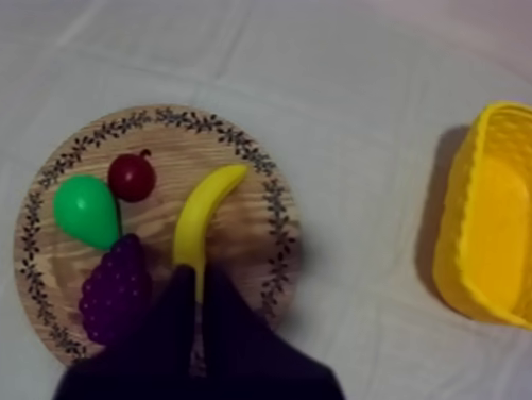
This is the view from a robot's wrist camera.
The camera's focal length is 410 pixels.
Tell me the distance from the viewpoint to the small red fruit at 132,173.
0.397 metres

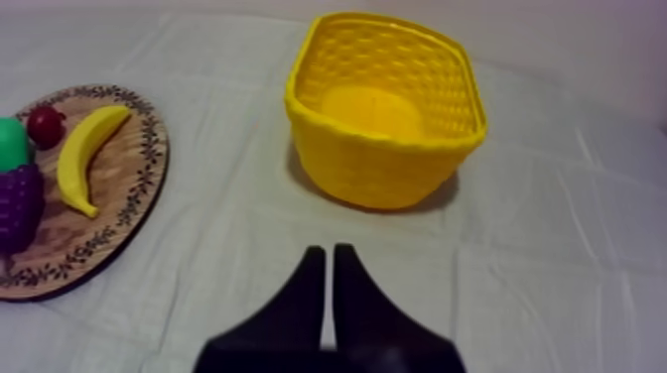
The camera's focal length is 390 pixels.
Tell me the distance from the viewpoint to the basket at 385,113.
0.474 metres

